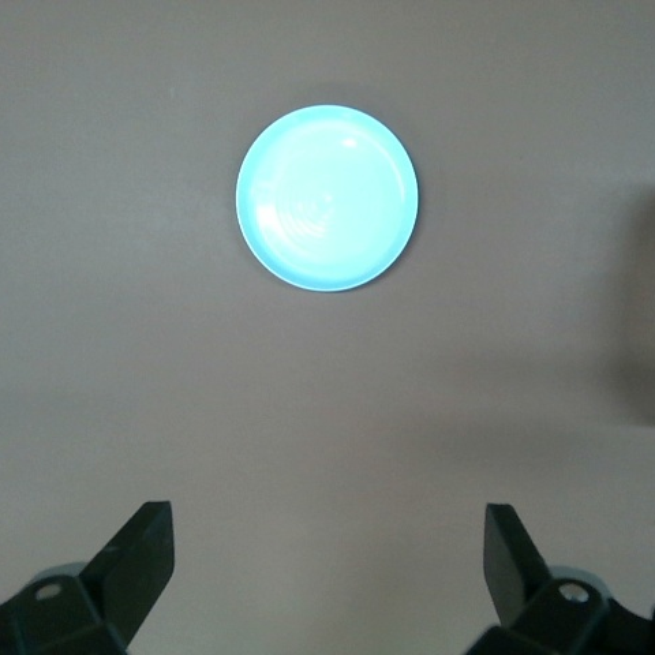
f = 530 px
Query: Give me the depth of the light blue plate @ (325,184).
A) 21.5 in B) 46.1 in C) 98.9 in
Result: A
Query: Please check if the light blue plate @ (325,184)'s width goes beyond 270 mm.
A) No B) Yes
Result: A
